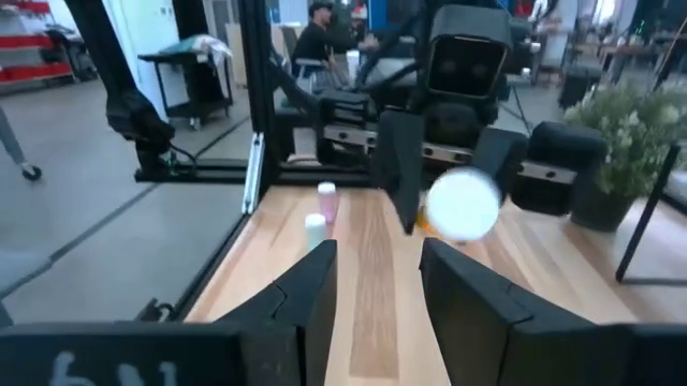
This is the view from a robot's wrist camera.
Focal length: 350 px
Q: What's the camera's distance to the blurred white cap near (463, 204)? [centimetres] Round it.
A: 13 centimeters
Q: nearer the camera? pixel (653, 314) or pixel (121, 186)
A: pixel (653, 314)
Q: depth of pixel (333, 114)
[centimetres] Round it.
A: 24 centimeters
